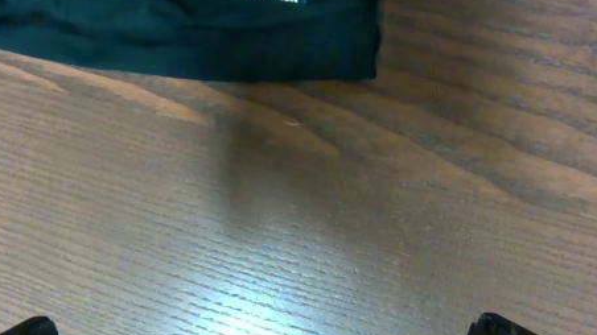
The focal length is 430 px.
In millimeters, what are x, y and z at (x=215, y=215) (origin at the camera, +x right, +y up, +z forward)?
(-39, -22, 196)

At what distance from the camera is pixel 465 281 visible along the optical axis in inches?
7.48

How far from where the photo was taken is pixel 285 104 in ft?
0.649

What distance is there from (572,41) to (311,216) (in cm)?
13.5

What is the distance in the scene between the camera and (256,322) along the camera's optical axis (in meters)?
0.193

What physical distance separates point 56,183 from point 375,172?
15.3 cm

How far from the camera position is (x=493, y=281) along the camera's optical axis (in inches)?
7.46

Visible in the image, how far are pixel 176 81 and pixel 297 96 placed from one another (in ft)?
0.190

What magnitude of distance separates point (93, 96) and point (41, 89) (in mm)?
28

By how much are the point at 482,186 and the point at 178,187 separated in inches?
5.34

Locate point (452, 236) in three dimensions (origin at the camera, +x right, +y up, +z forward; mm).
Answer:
(67, -30, 191)

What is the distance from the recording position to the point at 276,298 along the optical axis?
0.193 meters

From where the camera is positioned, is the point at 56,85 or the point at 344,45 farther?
the point at 56,85

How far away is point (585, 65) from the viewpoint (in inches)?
7.61

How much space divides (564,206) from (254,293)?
13.9 cm

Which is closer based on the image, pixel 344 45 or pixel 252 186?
pixel 344 45

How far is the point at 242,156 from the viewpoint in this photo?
19.7 centimetres

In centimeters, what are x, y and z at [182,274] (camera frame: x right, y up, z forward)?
(-5.4, -5.0, 19.5)

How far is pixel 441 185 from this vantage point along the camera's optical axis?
19.3 centimetres

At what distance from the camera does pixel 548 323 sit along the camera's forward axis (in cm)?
18.7
